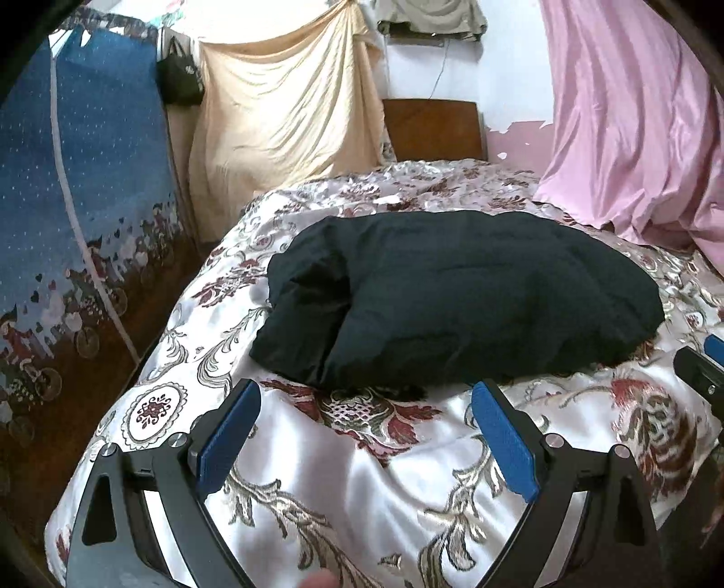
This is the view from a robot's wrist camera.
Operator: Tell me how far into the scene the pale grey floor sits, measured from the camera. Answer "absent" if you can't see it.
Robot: absent
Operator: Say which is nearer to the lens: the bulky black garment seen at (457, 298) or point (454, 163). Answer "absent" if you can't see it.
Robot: The bulky black garment seen at (457, 298).
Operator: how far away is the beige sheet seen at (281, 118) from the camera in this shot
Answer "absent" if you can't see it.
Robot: Approximately 124.3cm.
